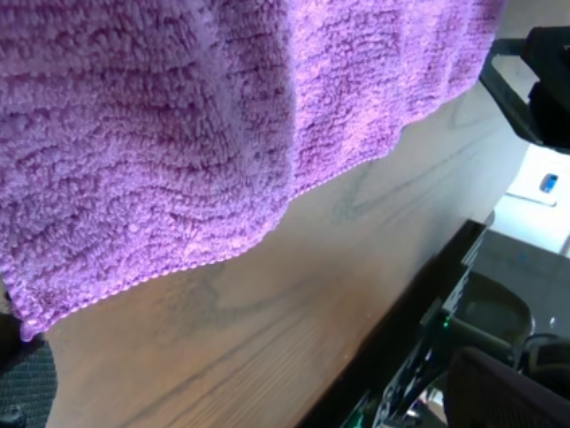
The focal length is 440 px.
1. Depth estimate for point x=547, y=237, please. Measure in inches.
134.5in from the camera.
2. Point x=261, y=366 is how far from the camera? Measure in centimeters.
Roughly 19.5cm.
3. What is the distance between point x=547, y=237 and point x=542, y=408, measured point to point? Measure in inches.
My estimate is 151.5in.
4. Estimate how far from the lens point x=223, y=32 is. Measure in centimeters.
That's 9.0cm.
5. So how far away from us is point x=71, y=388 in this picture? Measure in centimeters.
Roughly 10.3cm.
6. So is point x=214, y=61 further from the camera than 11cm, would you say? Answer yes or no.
No.
